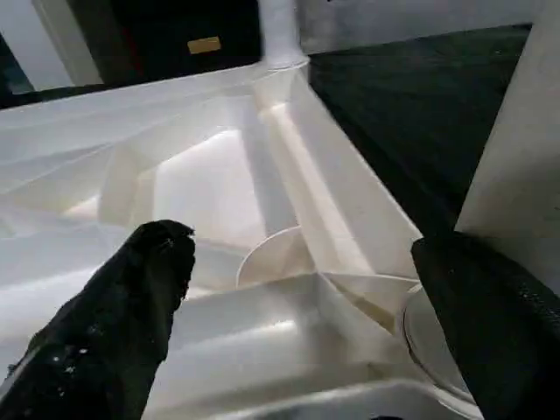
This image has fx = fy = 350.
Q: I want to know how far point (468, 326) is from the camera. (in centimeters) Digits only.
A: 7.4
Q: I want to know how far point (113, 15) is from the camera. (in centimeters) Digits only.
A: 68.0
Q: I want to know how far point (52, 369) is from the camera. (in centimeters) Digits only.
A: 5.2
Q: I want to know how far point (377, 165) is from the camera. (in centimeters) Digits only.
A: 34.7
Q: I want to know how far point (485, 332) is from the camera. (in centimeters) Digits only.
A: 7.0
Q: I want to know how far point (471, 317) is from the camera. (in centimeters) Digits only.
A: 7.3
